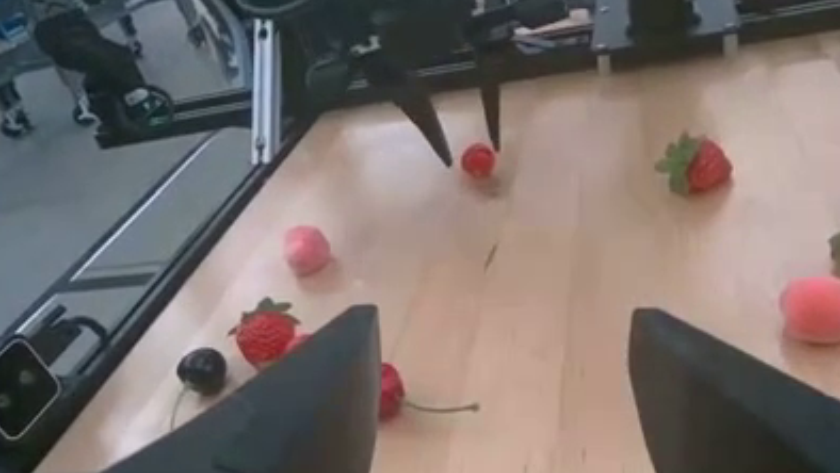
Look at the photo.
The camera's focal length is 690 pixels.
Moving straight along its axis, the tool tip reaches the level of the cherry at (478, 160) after 410 millimetres.
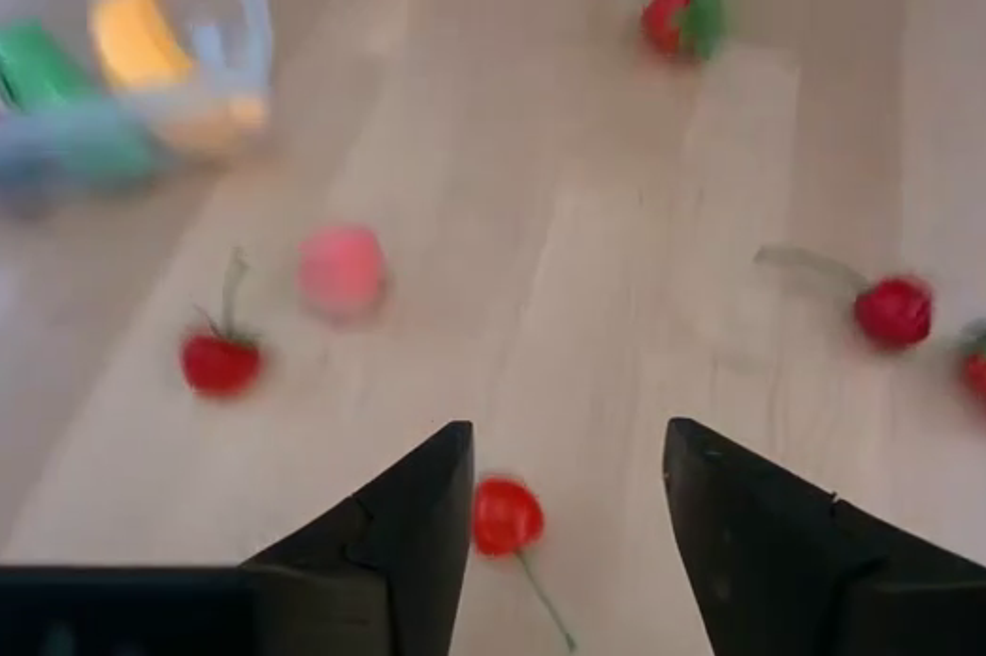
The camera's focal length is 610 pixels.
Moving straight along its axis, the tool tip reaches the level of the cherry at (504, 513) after 60 millimetres.
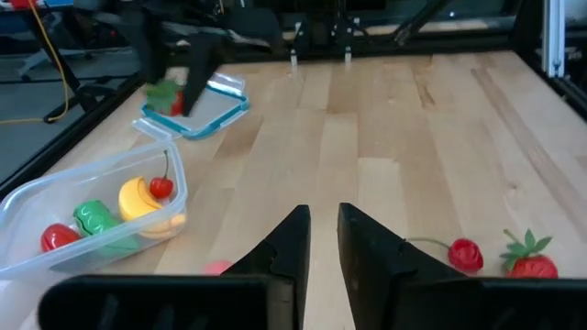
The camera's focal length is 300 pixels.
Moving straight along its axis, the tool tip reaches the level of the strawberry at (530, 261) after 85 millimetres.
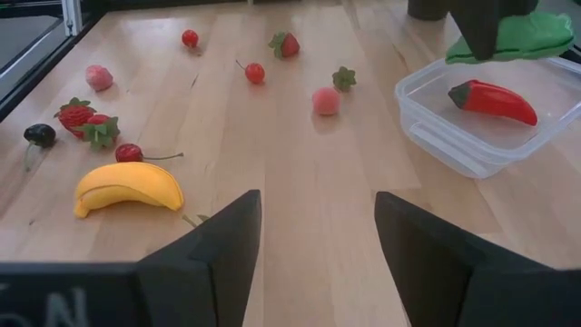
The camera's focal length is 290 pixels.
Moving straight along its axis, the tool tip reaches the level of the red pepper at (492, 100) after 210 millimetres.
